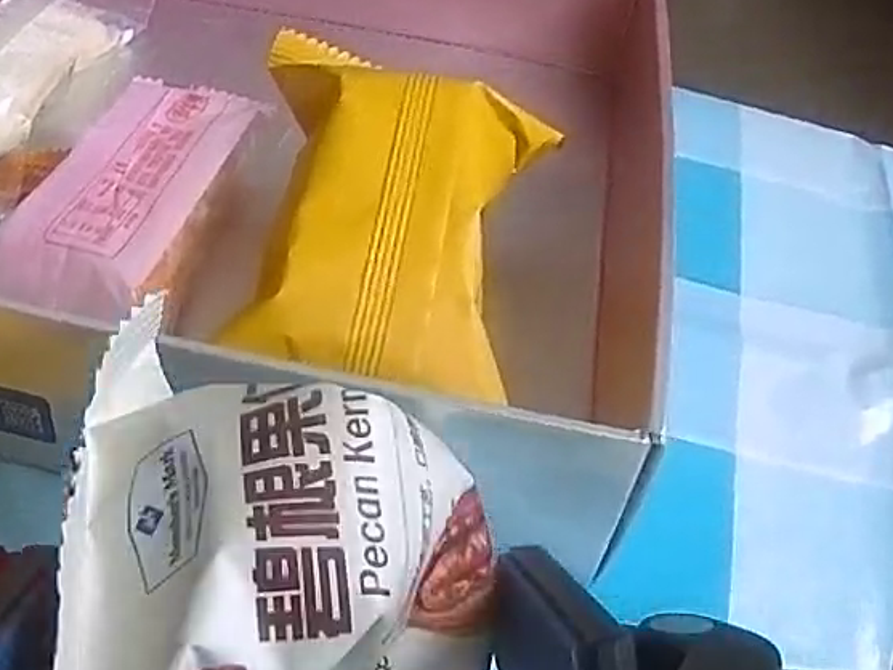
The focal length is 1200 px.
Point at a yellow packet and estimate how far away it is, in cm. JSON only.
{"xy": [375, 260], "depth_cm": 23.0}
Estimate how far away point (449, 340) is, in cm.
22.4
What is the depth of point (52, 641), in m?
0.114
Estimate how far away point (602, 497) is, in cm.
20.4
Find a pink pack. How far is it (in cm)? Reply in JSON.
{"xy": [109, 231], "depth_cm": 24.6}
